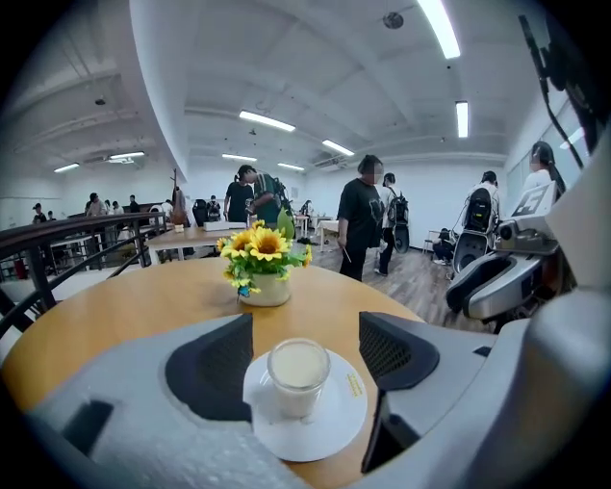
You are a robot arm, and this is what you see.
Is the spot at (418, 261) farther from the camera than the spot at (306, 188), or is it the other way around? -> The spot at (306, 188).
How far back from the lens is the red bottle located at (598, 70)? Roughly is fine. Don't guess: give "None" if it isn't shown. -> None
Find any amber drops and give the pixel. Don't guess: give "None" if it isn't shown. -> None
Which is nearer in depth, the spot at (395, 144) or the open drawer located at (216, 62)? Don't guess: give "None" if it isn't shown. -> None
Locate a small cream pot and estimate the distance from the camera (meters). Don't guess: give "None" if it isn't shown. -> (267, 290), 0.3 m
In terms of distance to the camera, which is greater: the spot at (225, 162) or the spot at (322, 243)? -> The spot at (225, 162).
